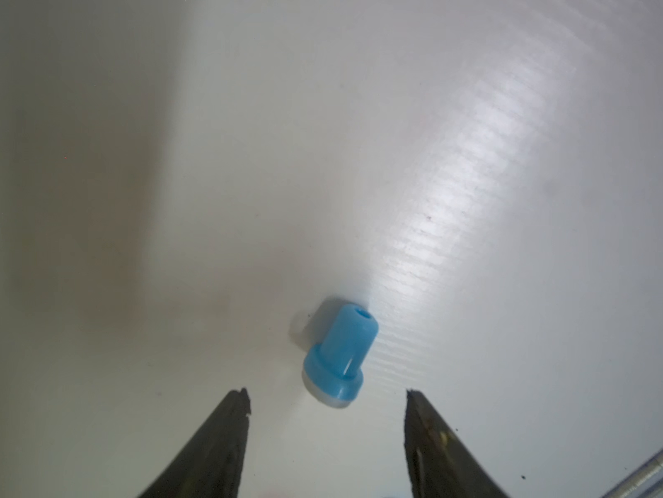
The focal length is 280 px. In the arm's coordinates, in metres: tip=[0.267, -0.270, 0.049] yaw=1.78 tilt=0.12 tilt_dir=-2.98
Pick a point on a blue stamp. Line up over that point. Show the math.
Blue stamp: at (339, 348)
Spot straight below the gripper: (325, 369)
Error right in the picture ≈ 0.007 m
Error up in the picture ≈ 0.007 m
Picture right, in the arm's axes = (cos(yaw), sin(yaw)) = (cos(1.78), sin(1.78)) = (-0.208, 0.978)
Picture up, in the arm's axes = (-sin(yaw), cos(yaw)) = (-0.978, -0.208)
Move = error right × picture right + error up × picture up = 0.007 × (-0.208, 0.978) + 0.007 × (-0.978, -0.208) = (-0.008, 0.005) m
New position = tip + move = (0.267, -0.270) + (-0.008, 0.005) = (0.259, -0.265) m
Length of the move = √((-0.008)² + 0.005²) = 0.009 m
Lined up before moving (within 0.02 m)? 0.009 < 0.02, so yes
